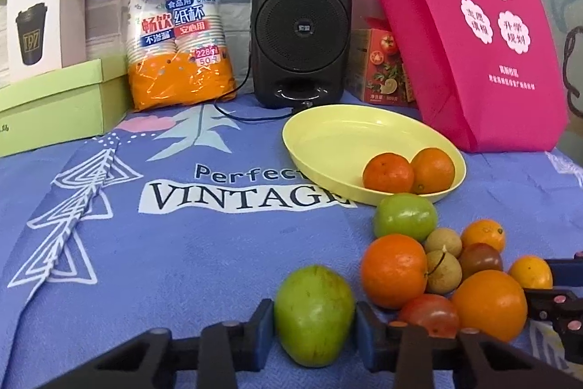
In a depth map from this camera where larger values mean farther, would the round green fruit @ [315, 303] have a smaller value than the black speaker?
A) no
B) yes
B) yes
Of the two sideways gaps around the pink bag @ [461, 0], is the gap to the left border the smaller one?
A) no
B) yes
A) no
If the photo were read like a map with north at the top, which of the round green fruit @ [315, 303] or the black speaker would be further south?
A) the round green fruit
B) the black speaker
A) the round green fruit
